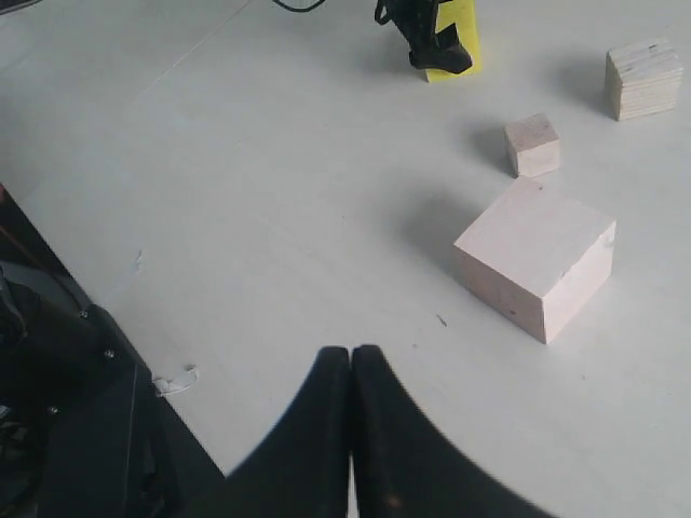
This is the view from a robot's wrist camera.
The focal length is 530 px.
Input: For my lab report, what is the width of the plywood cube located at (536, 253)? A rough figure will do.
Output: About 105 mm.
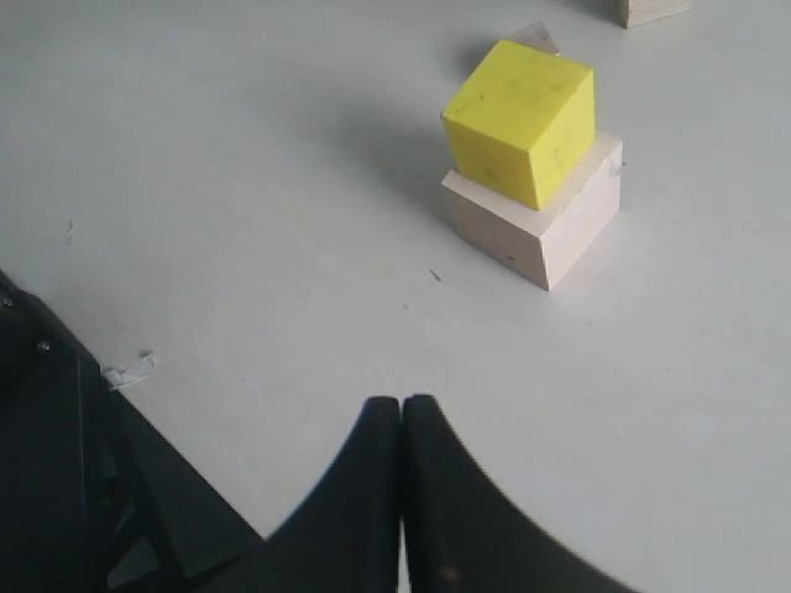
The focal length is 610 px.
Input: For my lab report, what is the width of the yellow cube located at (520, 120)? A rough figure will do.
Output: About 81 mm.
